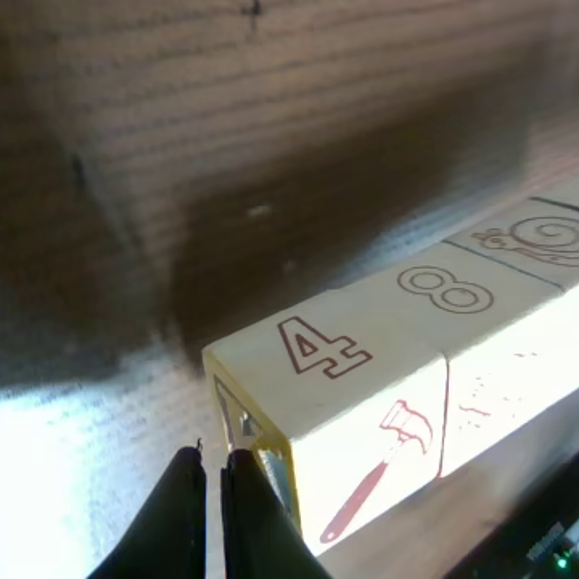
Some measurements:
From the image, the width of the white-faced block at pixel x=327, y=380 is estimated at 35mm.
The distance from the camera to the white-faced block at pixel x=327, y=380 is 89mm.
